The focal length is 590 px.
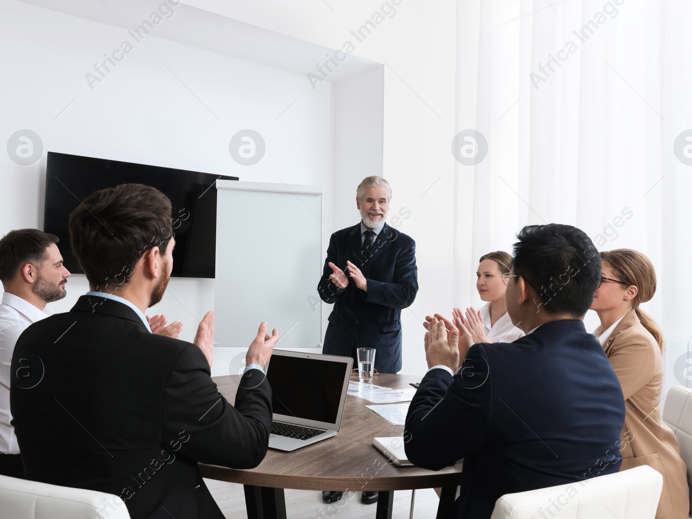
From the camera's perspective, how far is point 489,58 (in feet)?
16.4

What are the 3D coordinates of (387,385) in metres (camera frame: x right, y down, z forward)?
(0.19, 0.57, 2.63)

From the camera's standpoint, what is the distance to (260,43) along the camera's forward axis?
465 cm

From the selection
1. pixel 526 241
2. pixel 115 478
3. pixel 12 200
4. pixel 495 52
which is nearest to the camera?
pixel 115 478

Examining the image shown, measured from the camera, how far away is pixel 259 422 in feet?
4.50

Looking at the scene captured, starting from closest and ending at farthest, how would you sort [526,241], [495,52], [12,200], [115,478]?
[115,478] → [526,241] → [12,200] → [495,52]

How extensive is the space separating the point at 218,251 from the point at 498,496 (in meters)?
3.63

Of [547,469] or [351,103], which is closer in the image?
[547,469]

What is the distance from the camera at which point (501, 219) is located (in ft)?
16.6

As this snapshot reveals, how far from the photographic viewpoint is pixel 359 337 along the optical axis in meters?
3.31

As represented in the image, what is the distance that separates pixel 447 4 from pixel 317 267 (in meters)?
2.68

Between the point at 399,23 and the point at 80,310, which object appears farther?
the point at 399,23

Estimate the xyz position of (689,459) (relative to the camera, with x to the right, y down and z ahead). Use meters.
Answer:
(1.16, 0.67, 1.96)

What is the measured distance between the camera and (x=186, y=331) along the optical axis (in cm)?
462

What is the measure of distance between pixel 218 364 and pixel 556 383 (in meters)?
4.00

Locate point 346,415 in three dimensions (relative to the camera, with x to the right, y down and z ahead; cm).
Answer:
(0, 55, 209)

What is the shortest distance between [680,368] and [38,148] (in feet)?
14.6

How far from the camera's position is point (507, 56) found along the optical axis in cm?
497

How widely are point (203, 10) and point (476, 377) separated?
145 inches

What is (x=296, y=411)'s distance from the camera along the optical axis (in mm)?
1947

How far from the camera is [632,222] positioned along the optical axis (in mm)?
4034

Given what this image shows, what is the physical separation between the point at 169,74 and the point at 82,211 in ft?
11.7
